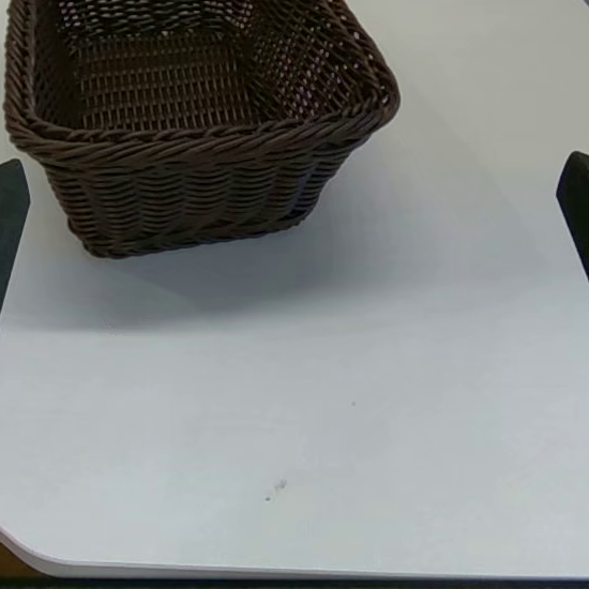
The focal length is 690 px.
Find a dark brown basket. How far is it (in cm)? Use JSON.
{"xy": [200, 87], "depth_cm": 52.0}
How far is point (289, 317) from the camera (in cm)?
35.6
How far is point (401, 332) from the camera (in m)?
0.349
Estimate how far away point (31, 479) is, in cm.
28.4
